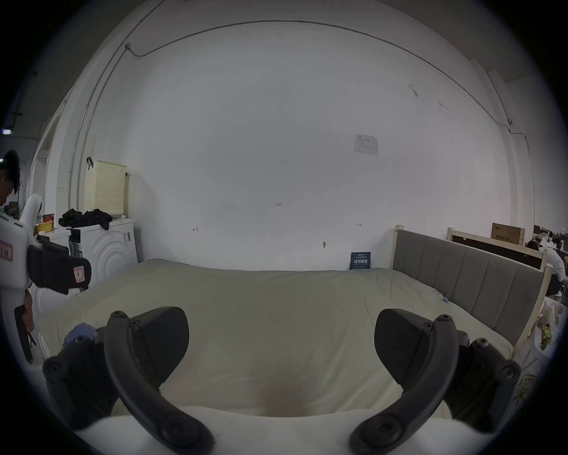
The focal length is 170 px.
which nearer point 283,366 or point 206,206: Point 283,366
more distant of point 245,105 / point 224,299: Point 245,105
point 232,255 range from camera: 46.9 in
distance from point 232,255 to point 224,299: 20.0 in
